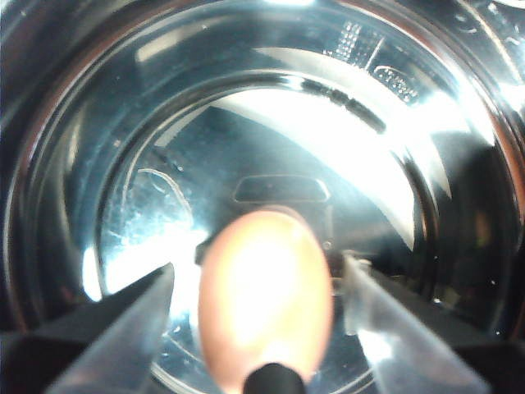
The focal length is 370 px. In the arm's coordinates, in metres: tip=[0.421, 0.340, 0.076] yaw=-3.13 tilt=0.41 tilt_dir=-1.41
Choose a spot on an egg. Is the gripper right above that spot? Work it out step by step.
Egg: pixel (264, 300)
Going straight down, the gripper lands at: (268, 267)
Gap right in the picture ≈ 0.001 m
Gap up in the picture ≈ -0.003 m
Picture right, in the arm's axes = (cos(yaw), sin(yaw)) = (cos(-3.13), sin(-3.13)) = (-1.000, -0.012)
Picture up, in the arm's axes = (-sin(yaw), cos(yaw)) = (0.012, -1.000)
Move = gap right × picture right + gap up × picture up = 0.001 × (-1.000, -0.012) + (-0.003) × (0.012, -1.000) = (-0.001, 0.003) m
New position = tip + move = (0.421, 0.340) + (-0.001, 0.003) = (0.420, 0.343) m
Length of the move = √((-0.001)² + 0.003²) = 0.003 m
Lined up (within 0.02 m)? 0.003 < 0.02, so yes
